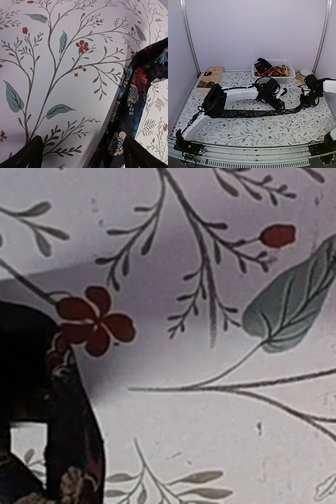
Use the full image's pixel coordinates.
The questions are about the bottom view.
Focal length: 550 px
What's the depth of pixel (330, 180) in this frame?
12.2 centimeters
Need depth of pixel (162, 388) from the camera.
14.3 centimeters
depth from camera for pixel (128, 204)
12.4 centimeters
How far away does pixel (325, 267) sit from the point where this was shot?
13.0 centimeters
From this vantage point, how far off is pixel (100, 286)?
13.2 centimeters
